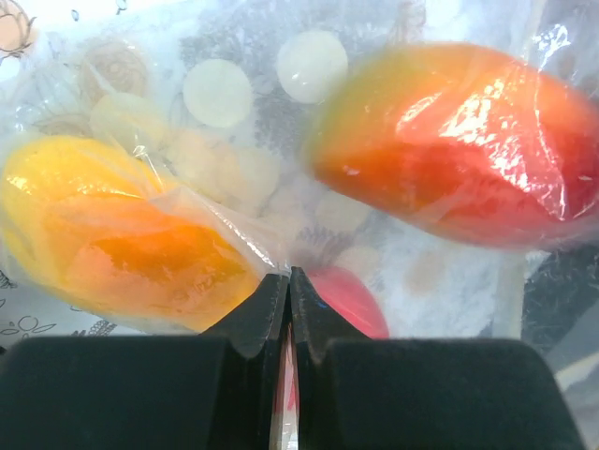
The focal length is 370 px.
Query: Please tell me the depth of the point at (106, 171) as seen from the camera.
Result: about 5.2 in
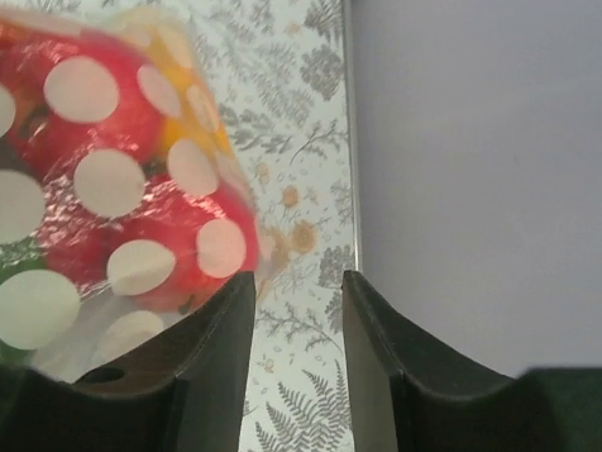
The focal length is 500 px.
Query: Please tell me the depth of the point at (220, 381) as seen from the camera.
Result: about 3.1 in
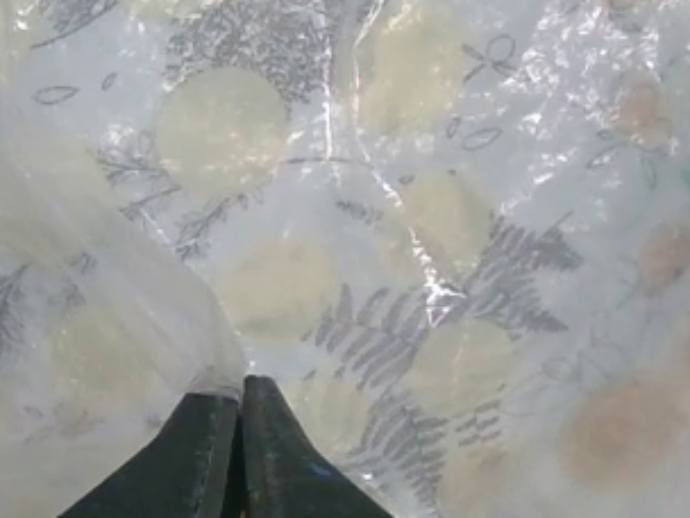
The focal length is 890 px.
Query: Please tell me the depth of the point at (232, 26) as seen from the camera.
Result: about 7.3 in
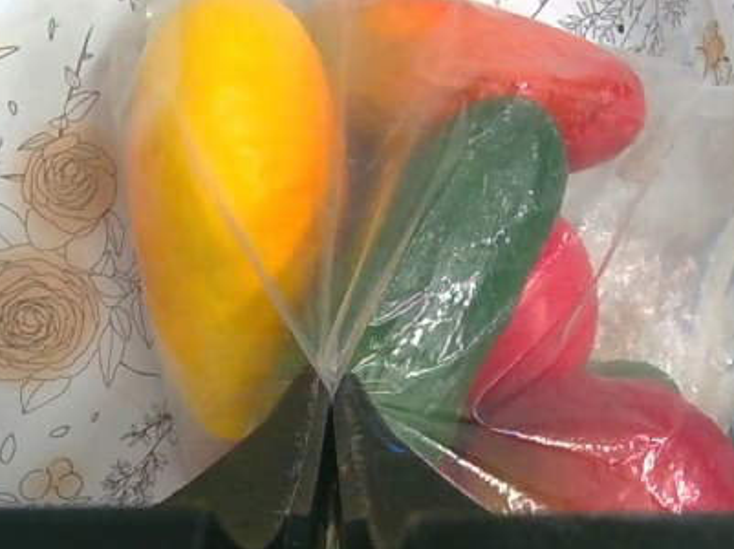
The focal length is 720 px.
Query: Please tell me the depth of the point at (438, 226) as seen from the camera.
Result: about 6.9 in
